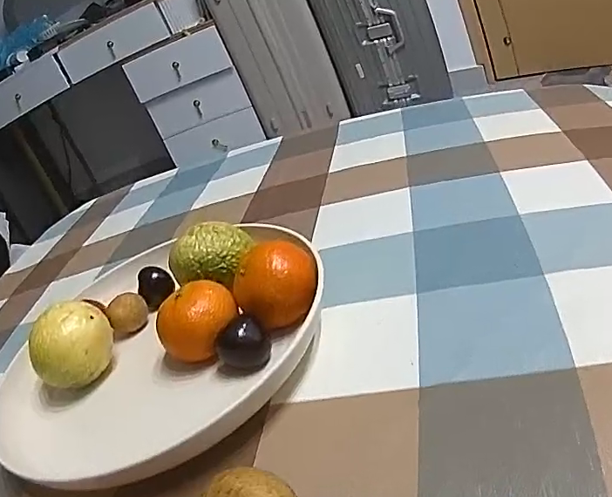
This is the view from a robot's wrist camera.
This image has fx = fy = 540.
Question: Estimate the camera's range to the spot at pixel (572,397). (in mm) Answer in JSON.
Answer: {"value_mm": 176}

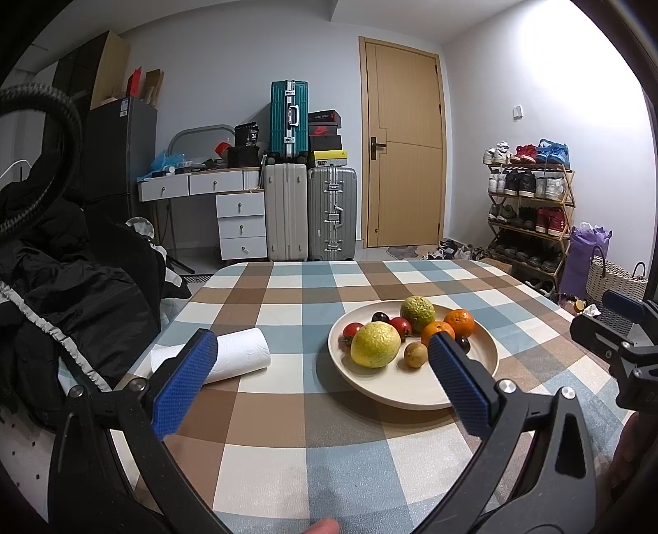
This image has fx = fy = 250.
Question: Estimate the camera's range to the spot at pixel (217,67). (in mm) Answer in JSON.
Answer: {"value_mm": 1688}

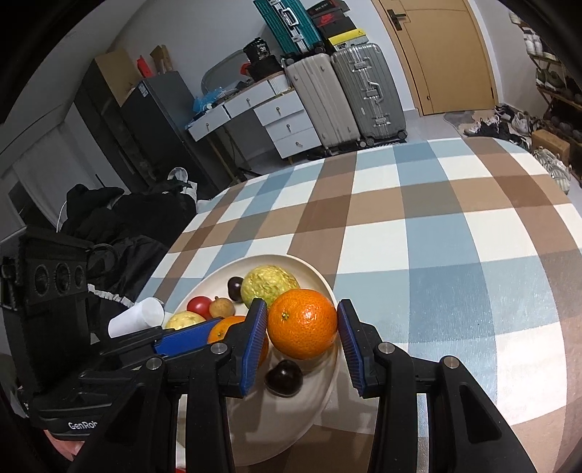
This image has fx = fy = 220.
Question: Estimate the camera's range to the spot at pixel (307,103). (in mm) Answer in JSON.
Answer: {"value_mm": 1296}

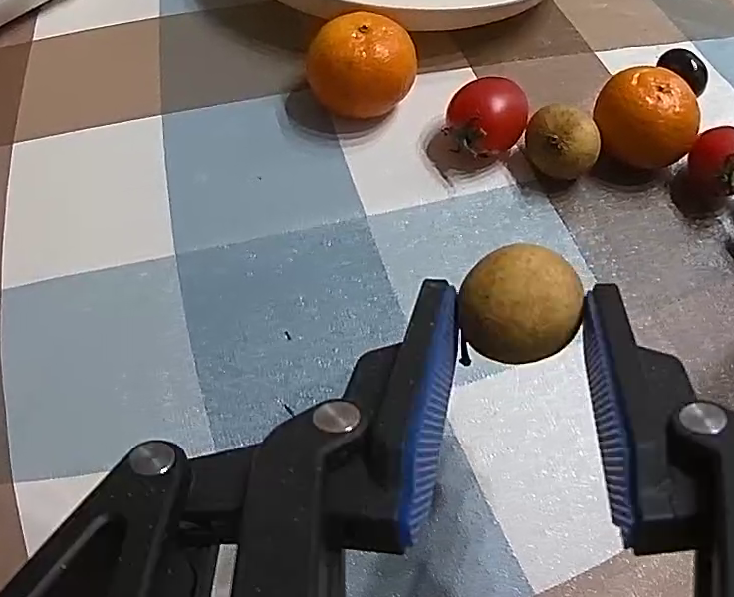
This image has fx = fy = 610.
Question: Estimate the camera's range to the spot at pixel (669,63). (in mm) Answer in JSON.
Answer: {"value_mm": 232}

